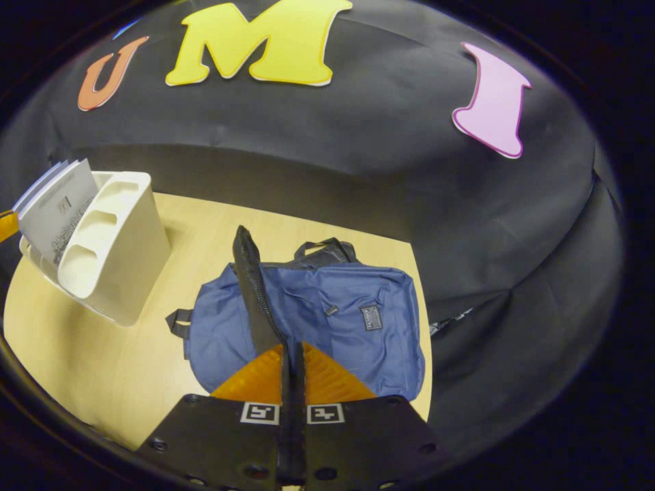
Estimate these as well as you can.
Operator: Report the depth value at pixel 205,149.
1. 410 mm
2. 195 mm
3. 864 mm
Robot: 1.
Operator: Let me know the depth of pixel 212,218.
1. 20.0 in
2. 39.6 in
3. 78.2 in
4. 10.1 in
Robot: 1.
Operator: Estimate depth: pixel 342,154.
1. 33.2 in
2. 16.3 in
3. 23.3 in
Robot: 2.
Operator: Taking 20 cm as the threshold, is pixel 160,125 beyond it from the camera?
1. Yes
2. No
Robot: 1.
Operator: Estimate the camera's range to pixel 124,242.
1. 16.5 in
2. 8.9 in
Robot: 2.
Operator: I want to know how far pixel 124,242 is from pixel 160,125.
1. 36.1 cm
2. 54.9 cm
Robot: 1.
